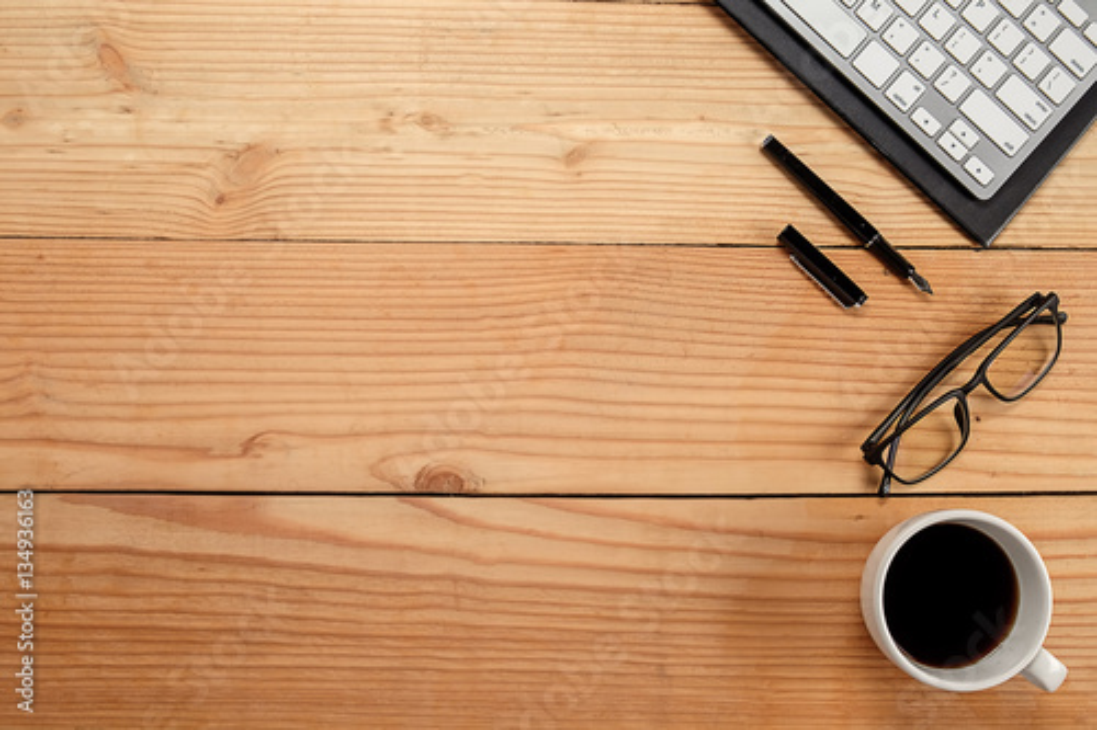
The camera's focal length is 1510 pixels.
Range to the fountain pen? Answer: 79.4 centimeters
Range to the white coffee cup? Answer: 74.7 centimeters
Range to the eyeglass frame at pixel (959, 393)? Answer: 78.2 centimeters
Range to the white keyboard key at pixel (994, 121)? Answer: 78.2 centimeters
